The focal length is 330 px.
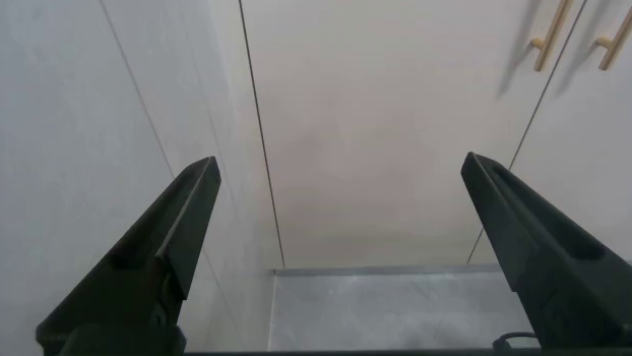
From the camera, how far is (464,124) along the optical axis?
0.490 metres

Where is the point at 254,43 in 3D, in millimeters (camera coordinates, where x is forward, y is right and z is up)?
(407, -75, 165)

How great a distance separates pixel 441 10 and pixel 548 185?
38.9 cm

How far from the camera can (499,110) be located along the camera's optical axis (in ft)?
1.548

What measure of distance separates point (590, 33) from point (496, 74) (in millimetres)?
111

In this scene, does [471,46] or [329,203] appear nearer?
[471,46]

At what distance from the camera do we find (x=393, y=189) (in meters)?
0.575

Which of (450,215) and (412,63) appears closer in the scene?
(412,63)

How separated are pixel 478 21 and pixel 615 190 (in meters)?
0.450

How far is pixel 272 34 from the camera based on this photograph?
40.1 cm

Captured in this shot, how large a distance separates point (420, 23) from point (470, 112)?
157mm

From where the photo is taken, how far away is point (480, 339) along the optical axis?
703 mm

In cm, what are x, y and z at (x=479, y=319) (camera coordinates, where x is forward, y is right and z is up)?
(73.0, 36.5, -31.7)

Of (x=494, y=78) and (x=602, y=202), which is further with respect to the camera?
(x=602, y=202)

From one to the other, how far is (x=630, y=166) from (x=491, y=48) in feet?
1.205

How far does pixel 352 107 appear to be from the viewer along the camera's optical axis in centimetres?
46.9

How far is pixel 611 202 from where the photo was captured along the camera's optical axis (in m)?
0.610

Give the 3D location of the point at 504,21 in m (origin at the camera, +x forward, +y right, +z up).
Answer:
(0.392, 0.225, 0.186)

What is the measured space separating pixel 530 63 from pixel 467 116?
99 mm

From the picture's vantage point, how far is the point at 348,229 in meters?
0.648

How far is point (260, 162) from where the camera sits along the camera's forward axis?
53.2cm
